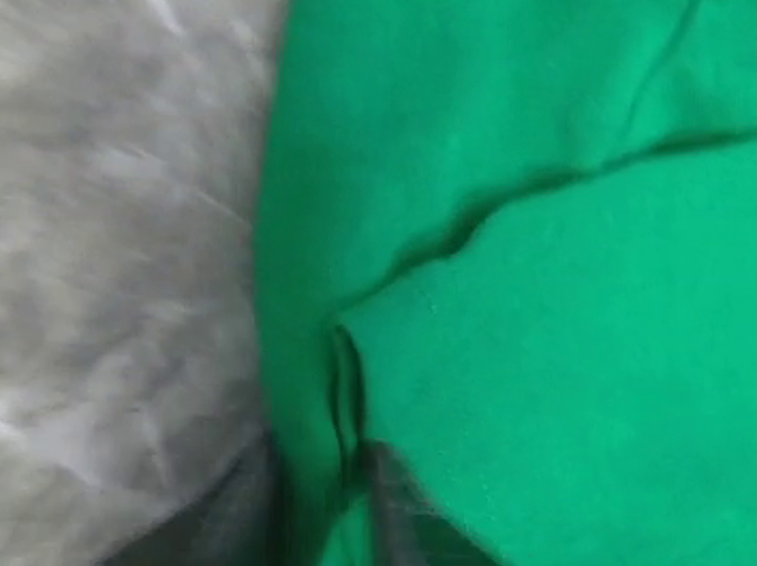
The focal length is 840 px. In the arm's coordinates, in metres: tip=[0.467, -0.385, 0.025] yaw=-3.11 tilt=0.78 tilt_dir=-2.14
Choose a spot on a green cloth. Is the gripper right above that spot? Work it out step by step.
Green cloth: at (672, 278)
Where the gripper would land: (312, 451)
Gap right in the picture ≈ 0.088 m
Gap up in the picture ≈ 0.025 m
Picture right, in the arm's axes = (cos(yaw), sin(yaw)) = (cos(-3.11), sin(-3.11)) = (-1.000, -0.032)
Picture up, in the arm's axes = (-sin(yaw), cos(yaw)) = (0.032, -1.000)
Move = gap right × picture right + gap up × picture up = 0.088 × (-1.000, -0.032) + 0.025 × (0.032, -1.000) = (-0.087, -0.028) m
Goal = tip + move = (0.467, -0.385) + (-0.087, -0.028) = (0.380, -0.413) m
Length of the move = √((-0.087)² + (-0.028)²) = 0.091 m
Lined up (within 0.02 m)? 0.091 ≥ 0.02, so no
